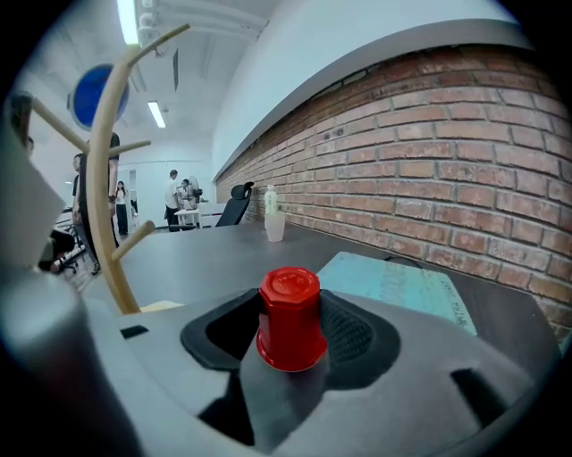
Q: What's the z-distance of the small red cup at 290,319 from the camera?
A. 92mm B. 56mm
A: A
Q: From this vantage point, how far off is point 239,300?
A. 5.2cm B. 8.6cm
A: B
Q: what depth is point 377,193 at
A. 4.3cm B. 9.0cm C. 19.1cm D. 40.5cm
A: D
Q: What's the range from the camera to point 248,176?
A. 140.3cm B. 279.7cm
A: A
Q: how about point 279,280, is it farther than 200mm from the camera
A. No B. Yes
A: A
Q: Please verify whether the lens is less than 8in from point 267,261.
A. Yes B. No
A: B
